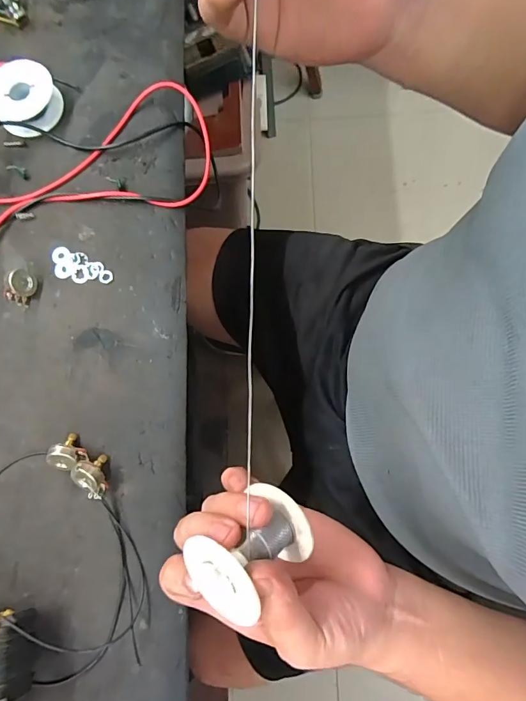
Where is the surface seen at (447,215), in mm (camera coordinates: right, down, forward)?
(558, -407, 1330)

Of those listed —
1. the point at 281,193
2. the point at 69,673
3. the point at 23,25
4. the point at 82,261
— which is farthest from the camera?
the point at 281,193

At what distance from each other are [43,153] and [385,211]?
1111 millimetres

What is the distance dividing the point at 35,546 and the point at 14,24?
0.485 meters

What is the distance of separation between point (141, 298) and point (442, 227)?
48.47 inches

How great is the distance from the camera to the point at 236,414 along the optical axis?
1073mm

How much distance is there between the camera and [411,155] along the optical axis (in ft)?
3.920

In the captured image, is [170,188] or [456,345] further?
[170,188]

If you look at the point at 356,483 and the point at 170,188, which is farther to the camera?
the point at 356,483

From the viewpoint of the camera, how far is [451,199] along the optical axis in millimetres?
1289

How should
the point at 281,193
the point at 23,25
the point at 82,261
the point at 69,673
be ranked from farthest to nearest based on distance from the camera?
the point at 281,193 > the point at 23,25 > the point at 82,261 > the point at 69,673

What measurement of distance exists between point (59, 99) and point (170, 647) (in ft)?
1.600

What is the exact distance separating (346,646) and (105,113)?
471 millimetres

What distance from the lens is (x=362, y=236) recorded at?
53.21 inches

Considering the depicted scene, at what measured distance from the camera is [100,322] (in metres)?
0.354

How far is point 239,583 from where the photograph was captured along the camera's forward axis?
0.677ft

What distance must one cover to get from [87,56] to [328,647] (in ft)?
1.748

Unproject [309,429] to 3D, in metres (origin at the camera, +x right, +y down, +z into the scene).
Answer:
(0.055, 0.099, 0.510)

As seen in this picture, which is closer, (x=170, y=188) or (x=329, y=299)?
(x=170, y=188)

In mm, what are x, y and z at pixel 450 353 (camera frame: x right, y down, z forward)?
(139, 3, 319)

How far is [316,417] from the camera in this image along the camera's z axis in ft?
1.647

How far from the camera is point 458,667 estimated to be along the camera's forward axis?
26.5cm

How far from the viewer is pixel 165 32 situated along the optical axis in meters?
0.423
